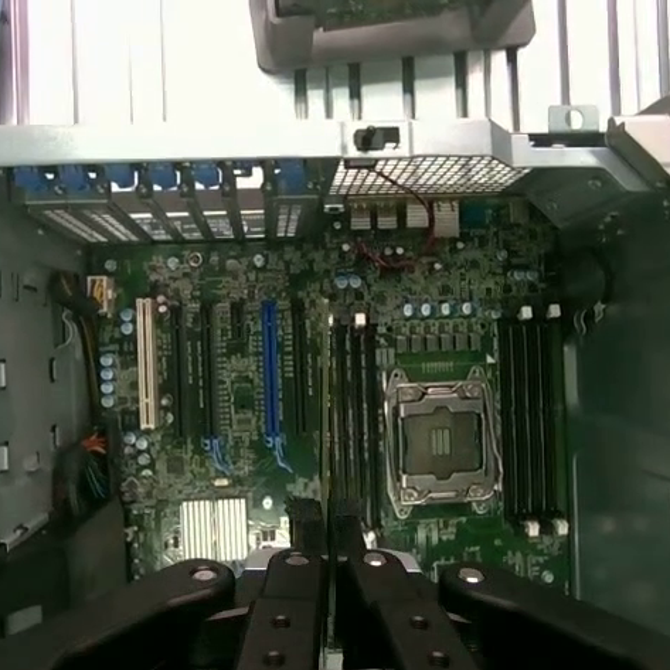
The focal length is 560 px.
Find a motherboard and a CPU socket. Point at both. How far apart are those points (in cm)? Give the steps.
Motherboard: at (368, 360), depth ≈ 39.0 cm
CPU socket: at (441, 432), depth ≈ 39.0 cm
Offset across the image ≈ 7.2 cm
Depth offset = 39.0 - 39.0 = 0.0 cm
Distance = sqrt(offset across the image^2 + depth offset^2) = sqrt(7.2^2 + 0.0^2) = 7.2 cm
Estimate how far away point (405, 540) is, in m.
0.390
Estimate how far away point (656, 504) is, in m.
0.306
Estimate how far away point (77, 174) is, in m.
0.259
